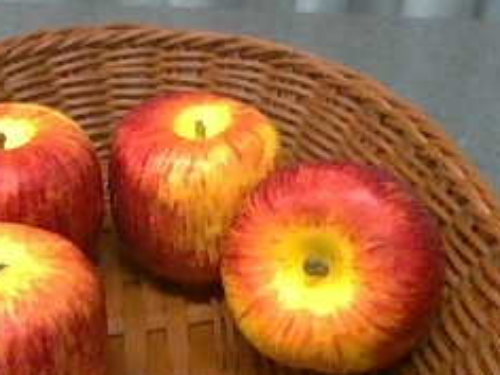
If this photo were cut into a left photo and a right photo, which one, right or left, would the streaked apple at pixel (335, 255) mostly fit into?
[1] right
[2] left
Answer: 1
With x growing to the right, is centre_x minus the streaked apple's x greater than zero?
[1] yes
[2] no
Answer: 2
